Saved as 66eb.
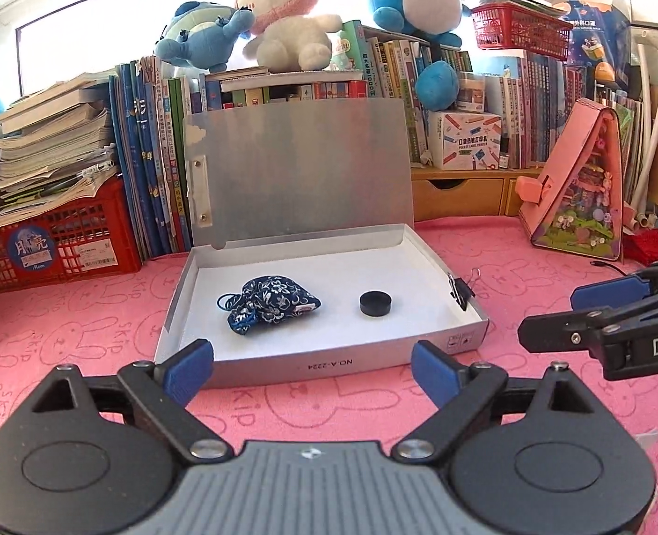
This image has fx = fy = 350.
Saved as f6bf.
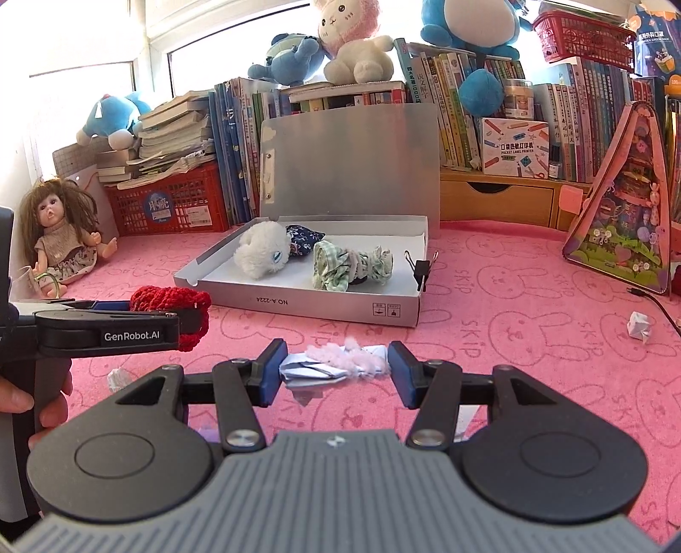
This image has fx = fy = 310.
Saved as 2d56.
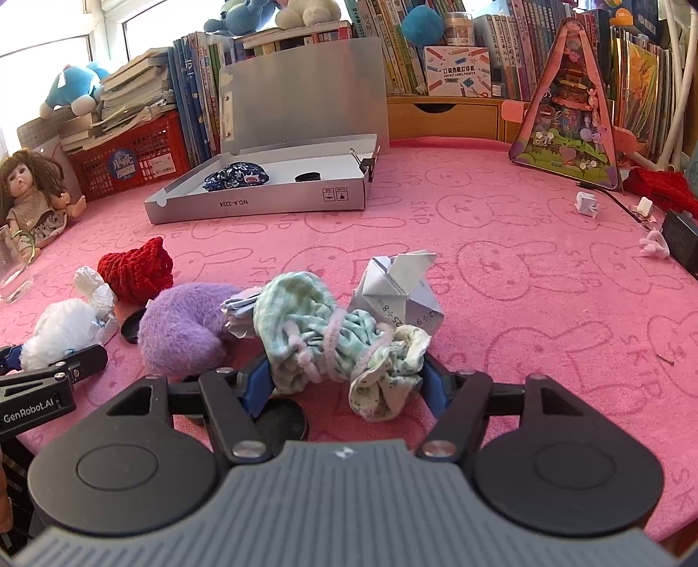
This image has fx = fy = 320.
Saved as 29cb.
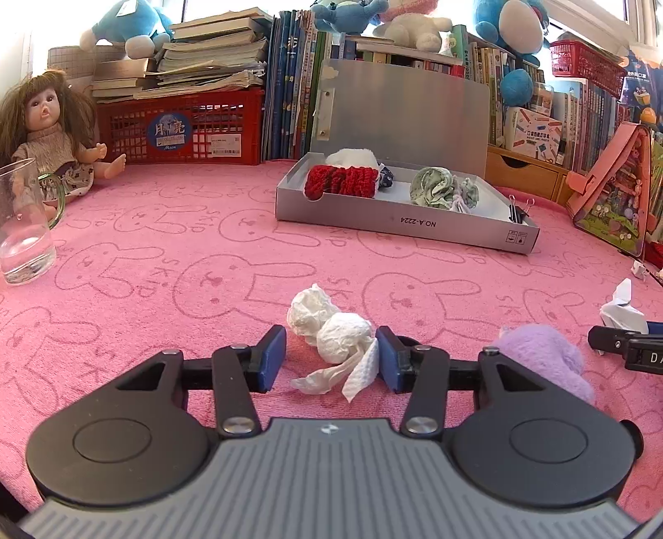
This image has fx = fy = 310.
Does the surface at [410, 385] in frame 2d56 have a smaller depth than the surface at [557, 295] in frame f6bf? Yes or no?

Yes.

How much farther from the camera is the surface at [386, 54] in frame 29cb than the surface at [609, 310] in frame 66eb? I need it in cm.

35.9 cm.

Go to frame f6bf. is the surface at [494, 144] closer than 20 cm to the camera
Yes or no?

No.

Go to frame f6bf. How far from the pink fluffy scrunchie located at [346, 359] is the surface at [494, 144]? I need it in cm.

46.3 cm.

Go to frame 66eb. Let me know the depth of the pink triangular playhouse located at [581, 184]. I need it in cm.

42.5 cm.

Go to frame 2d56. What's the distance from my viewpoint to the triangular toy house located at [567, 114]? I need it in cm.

34.0 cm.

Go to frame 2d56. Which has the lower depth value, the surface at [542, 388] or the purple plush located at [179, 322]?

The surface at [542, 388].

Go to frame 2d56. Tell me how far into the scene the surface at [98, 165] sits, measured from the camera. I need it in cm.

59.1 cm.

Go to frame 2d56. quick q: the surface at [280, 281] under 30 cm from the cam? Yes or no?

Yes.

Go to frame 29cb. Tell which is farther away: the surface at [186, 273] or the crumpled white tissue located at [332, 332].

The surface at [186, 273].

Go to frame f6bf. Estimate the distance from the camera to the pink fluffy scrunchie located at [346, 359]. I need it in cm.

12.2 cm.

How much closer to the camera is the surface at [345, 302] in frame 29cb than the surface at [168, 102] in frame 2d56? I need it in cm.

28.7 cm.

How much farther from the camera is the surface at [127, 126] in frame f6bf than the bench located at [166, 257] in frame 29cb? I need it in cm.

32.0 cm.

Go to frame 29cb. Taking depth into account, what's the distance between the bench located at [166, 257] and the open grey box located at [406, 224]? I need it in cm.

22.9 cm.

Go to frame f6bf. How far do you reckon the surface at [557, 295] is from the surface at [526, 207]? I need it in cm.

20.4 cm.

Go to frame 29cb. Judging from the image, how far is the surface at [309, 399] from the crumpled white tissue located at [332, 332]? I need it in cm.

3.6 cm.

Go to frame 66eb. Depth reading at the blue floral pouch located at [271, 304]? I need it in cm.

33.8 cm.

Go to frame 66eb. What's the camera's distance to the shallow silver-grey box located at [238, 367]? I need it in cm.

26.5 cm.

